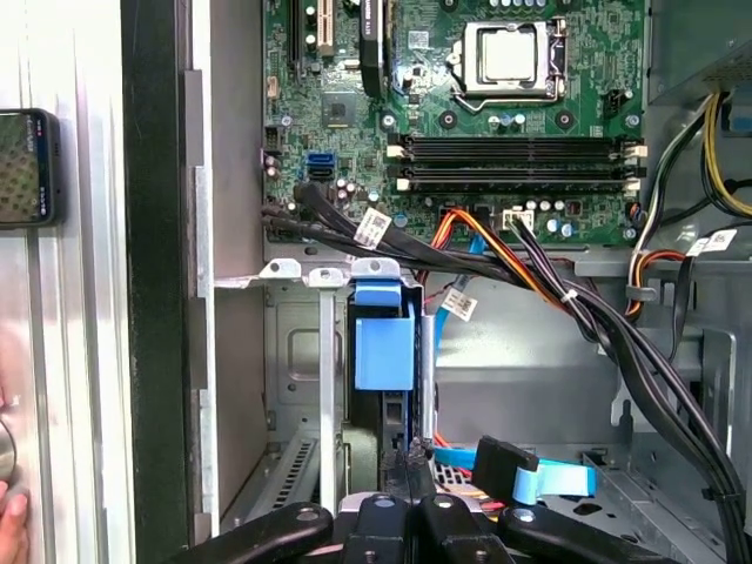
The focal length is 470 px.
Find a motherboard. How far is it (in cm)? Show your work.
Position in the image: (421, 108)
Endpoints: (266, 122), (640, 122)
Span in the image = 640 - 266 = 374 px
Physical span ≈ 24.2 cm
Distance = focal length × physical span / span in the image = 470 × 24.2 / 374 = 30.4 cm
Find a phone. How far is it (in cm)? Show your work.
Position in the image: (29, 132)
Endpoints: (31, 108), (31, 226)
Span in the image = 226 - 108 = 118 px
Physical span ≈ 7.9 cm
Distance = focal length × physical span / span in the image = 470 × 7.9 / 118 = 31.5 cm
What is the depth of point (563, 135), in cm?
29.9
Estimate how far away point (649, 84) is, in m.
0.305
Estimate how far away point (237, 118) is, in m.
0.252
